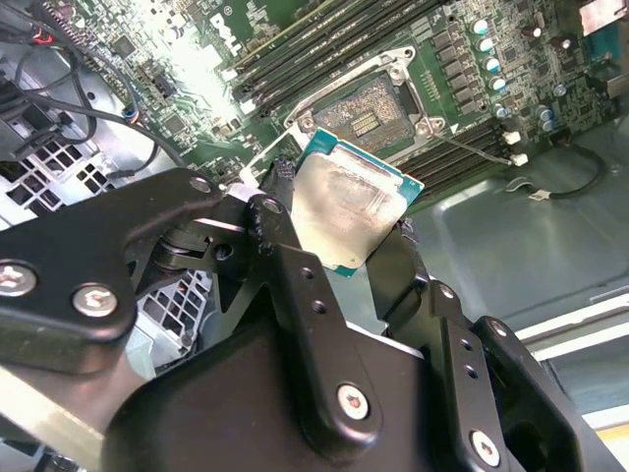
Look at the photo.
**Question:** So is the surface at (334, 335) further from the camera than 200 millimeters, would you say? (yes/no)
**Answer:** No.

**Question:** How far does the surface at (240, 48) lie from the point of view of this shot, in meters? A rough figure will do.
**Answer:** 0.26 meters.

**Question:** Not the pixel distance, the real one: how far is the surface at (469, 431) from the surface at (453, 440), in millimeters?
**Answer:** 4 millimeters.

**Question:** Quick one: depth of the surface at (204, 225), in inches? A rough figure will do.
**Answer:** 4 inches.

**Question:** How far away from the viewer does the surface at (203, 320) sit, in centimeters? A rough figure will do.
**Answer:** 39 centimeters.

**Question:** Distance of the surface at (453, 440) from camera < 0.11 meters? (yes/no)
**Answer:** Yes.

